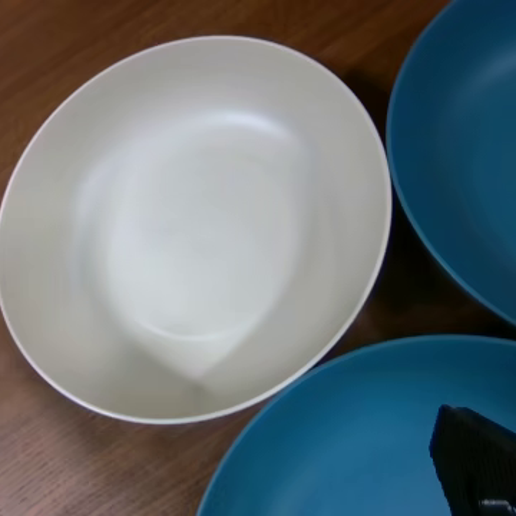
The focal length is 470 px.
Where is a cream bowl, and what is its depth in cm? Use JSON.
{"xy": [197, 215], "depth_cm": 27.6}
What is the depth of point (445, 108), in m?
0.244
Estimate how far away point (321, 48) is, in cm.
29.5
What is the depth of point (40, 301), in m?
0.247
